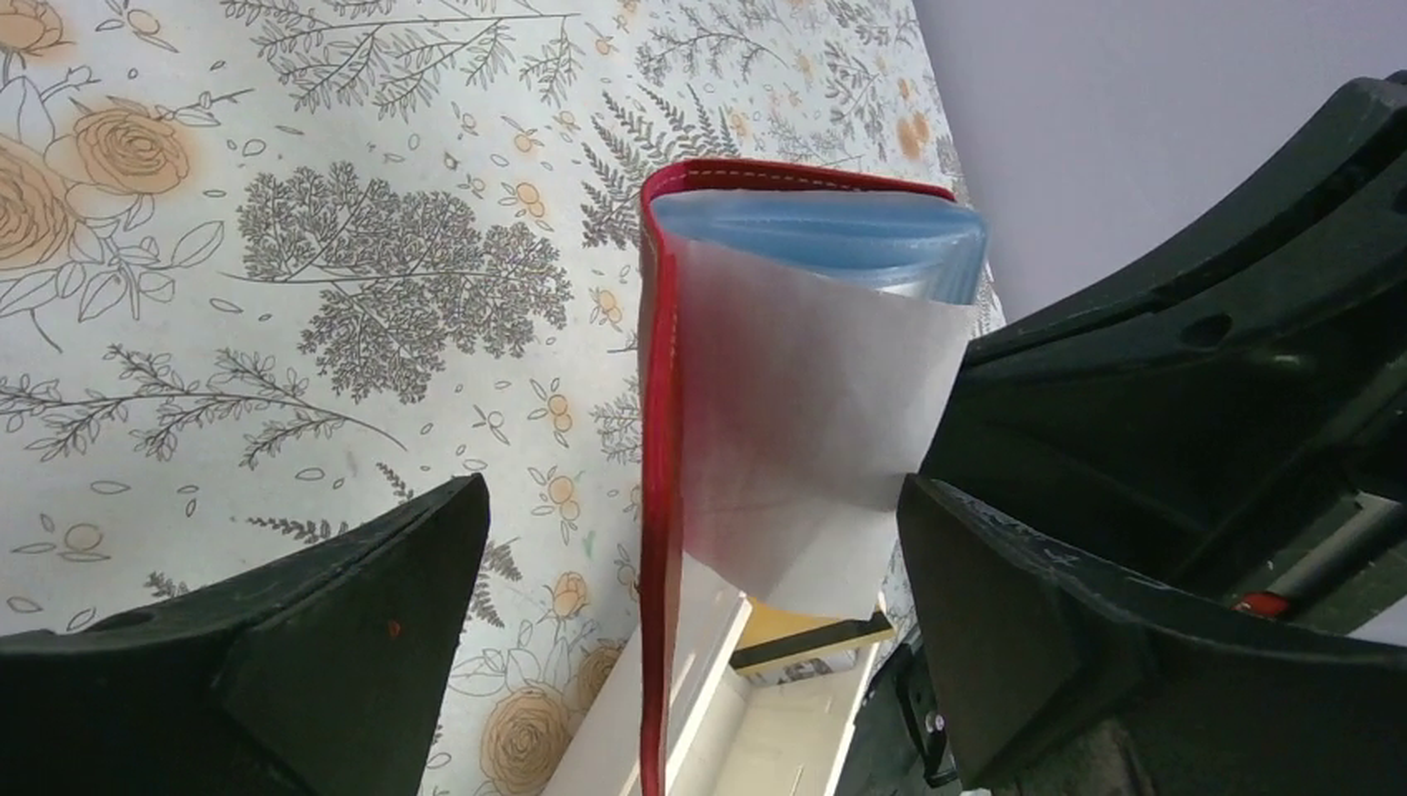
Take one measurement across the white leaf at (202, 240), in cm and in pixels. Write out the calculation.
Physical size ≈ 1.9 cm
Edge pixels: (177, 265), (221, 222)
Size in the image = √((221 − 177)² + (265 − 222)²) = 62 px
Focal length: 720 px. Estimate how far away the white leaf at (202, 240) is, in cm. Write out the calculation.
Distance from the camera = focal length × physical size ÷ size in the image = 720 × 1.9 ÷ 62 = 22.1 cm
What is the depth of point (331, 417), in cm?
24.2
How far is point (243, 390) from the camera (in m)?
0.224
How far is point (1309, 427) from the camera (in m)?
0.126
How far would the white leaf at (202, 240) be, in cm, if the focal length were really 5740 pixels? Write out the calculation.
Distance from the camera = focal length × physical size ÷ size in the image = 5740 × 1.9 ÷ 62 = 175.9 cm
